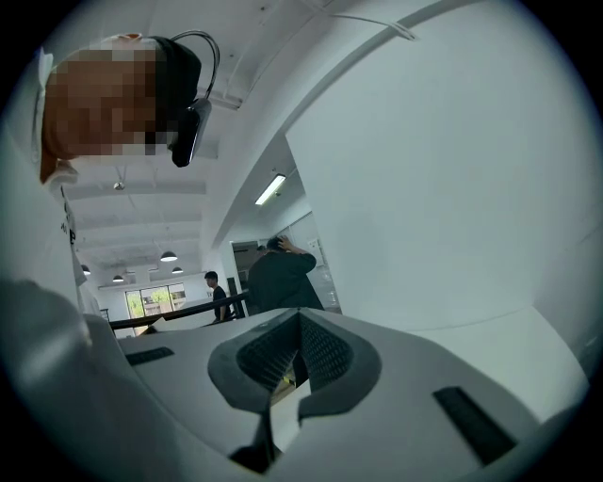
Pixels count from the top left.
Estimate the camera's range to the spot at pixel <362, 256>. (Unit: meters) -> It's roughly 0.632 m from the lens.
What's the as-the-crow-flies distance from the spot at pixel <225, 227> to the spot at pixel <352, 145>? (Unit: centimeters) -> approx 259.1 cm
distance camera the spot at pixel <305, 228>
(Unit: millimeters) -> The depth is 4191 mm.
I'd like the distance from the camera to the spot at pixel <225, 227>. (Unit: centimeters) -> Maybe 254.2 cm.
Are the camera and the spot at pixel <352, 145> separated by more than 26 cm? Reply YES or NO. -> YES
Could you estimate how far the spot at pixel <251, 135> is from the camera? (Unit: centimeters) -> About 122.7 cm from the camera.
